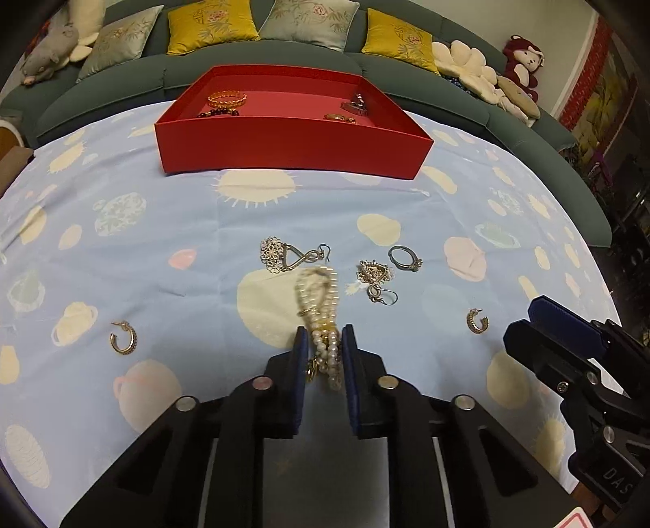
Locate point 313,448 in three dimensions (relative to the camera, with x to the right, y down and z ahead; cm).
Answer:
(-0.6, 8.2, 9.7)

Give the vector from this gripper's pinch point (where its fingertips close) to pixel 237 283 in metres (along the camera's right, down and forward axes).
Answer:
(-0.050, -0.029, 0.006)

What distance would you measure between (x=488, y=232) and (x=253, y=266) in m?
0.225

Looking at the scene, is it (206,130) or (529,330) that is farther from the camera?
(206,130)

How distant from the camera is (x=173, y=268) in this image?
0.433ft

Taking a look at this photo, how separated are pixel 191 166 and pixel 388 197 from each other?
0.558ft

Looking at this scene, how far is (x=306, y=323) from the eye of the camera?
0.131m

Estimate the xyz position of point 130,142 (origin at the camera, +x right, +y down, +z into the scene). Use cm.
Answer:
(-22.5, -15.0, 19.3)

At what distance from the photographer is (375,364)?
0.296 feet

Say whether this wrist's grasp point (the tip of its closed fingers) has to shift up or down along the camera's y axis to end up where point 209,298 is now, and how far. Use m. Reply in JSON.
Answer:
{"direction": "up", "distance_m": 0.021}

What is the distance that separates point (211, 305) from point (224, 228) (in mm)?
55

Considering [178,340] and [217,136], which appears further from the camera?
[217,136]

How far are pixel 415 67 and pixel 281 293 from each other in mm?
1292

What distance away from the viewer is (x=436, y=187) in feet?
0.778

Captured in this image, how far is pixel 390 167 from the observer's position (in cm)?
21.5

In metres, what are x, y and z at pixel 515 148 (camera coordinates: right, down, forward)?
(0.821, -0.542, 0.764)

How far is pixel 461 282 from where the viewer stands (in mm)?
172

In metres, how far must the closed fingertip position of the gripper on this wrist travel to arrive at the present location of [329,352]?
0.013

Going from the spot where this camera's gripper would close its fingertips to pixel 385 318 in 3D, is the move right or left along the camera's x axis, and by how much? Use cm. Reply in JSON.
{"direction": "right", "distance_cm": 3.5}

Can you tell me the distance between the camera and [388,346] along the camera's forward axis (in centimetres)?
13.3

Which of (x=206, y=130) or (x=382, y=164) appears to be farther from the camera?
(x=382, y=164)

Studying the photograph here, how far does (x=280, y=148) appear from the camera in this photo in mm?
182

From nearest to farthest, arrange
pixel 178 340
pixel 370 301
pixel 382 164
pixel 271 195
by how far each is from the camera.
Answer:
pixel 178 340 < pixel 370 301 < pixel 271 195 < pixel 382 164

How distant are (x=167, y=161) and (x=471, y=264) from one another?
0.873ft

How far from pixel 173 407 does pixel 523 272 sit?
0.286 meters

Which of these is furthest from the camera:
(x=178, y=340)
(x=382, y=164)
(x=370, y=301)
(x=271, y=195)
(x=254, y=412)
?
(x=382, y=164)

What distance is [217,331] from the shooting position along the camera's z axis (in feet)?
0.391
